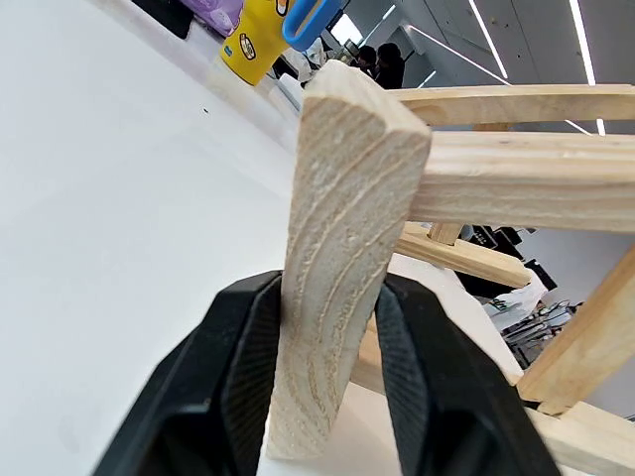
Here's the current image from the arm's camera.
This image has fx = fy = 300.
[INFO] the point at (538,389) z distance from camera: 11 cm
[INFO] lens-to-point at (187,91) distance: 29 cm
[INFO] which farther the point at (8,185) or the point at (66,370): The point at (8,185)
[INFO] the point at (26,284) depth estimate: 10 cm
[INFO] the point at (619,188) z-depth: 7 cm
